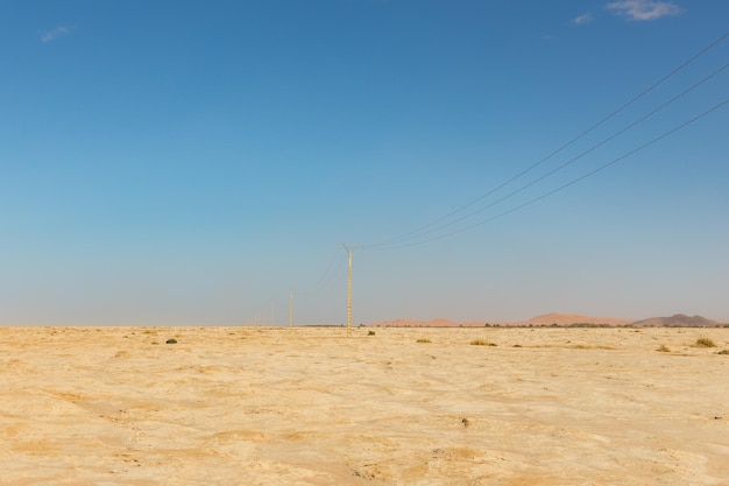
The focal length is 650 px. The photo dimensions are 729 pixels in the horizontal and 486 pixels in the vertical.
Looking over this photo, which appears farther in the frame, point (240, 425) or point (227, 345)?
point (227, 345)

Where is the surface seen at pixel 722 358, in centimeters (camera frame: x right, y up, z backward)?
(1586, -511, -2897)

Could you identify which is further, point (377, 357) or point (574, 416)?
point (377, 357)

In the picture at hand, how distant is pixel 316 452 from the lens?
933 centimetres

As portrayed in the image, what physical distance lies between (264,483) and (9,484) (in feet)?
9.21

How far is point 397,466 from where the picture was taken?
841 cm

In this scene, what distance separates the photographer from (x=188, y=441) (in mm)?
10141

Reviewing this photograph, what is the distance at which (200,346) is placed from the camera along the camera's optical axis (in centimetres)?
3459

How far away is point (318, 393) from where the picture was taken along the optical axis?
50.8 feet

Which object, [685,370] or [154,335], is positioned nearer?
[685,370]

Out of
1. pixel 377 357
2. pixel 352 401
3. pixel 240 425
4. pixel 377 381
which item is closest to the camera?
pixel 240 425

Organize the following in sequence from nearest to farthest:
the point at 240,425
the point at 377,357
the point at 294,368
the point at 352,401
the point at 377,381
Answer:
the point at 240,425, the point at 352,401, the point at 377,381, the point at 294,368, the point at 377,357

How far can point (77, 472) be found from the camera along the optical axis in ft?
25.8

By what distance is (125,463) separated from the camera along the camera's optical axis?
842cm

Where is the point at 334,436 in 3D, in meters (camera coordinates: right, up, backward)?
(-0.47, -3.08, -10.41)

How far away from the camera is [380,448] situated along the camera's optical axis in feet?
31.1

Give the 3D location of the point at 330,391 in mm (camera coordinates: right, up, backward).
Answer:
(-844, -3635, -16078)

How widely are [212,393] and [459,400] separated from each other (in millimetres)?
5833

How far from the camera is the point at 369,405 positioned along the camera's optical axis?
13922 millimetres

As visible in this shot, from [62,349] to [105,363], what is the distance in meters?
10.6

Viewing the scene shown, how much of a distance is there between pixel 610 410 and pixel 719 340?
43735mm

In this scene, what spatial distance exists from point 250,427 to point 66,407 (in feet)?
13.5

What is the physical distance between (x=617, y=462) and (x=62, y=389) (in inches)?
489
